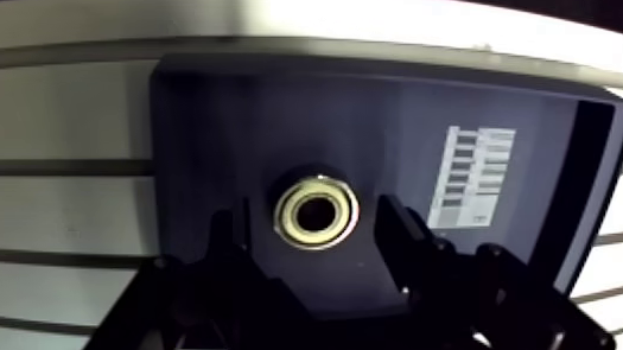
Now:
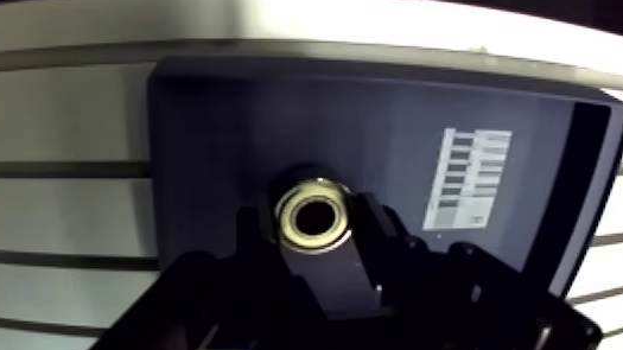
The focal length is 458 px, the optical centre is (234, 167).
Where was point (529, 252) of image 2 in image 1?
[533, 251]
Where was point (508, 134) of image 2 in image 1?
[512, 132]
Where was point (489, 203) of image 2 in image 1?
[493, 202]
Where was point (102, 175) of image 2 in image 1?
[104, 172]
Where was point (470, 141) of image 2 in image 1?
[474, 139]
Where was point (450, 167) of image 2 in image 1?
[454, 166]
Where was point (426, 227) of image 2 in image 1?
[430, 225]
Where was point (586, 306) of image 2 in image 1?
[588, 306]
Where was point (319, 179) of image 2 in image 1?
[320, 177]
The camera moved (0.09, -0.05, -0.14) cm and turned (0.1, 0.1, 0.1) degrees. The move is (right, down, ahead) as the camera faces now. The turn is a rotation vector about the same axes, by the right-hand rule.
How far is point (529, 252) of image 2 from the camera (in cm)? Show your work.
Match in image 1: (533, 251)
Lens distortion: too large to triangulate
Depth ≈ 20.4 cm
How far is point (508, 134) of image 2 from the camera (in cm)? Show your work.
Match in image 1: (512, 132)
Lens distortion: too large to triangulate
Depth ≈ 17.6 cm
